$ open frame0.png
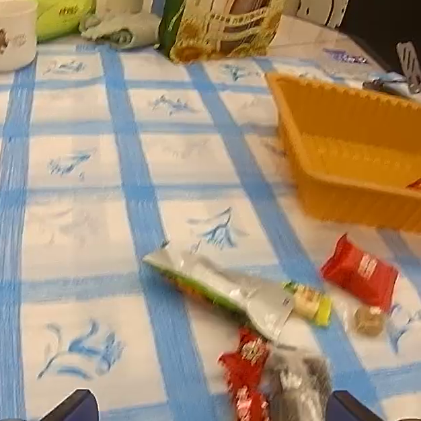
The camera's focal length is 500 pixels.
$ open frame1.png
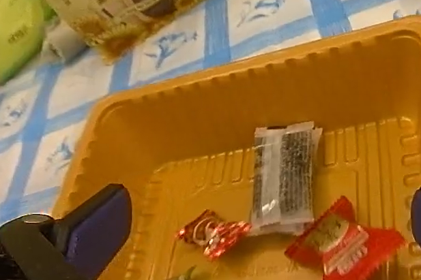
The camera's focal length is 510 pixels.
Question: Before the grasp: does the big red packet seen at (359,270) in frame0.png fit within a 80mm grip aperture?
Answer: Yes

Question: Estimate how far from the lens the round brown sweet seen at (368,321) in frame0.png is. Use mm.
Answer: About 375mm

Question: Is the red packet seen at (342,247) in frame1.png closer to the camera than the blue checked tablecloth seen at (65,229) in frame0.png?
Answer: Yes

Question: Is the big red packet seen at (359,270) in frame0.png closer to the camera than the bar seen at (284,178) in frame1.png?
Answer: No

